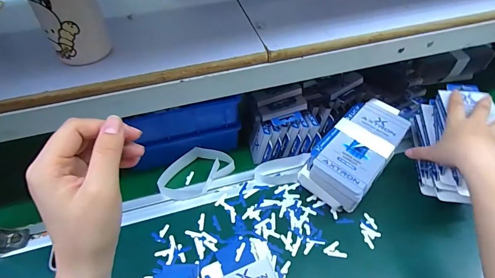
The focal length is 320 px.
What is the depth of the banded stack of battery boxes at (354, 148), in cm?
51.5
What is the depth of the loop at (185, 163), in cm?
52.5
